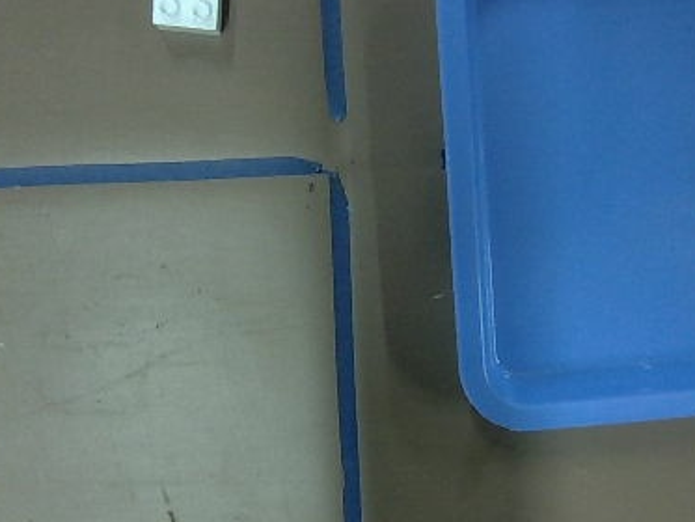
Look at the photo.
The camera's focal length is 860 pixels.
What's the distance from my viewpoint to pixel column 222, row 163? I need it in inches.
18.3 in

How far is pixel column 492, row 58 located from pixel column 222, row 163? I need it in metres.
0.154 m

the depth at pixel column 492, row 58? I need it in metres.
0.462 m

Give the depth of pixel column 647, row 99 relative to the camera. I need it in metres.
0.466 m

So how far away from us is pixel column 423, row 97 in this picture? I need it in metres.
0.465 m

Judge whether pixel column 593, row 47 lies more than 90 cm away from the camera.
no

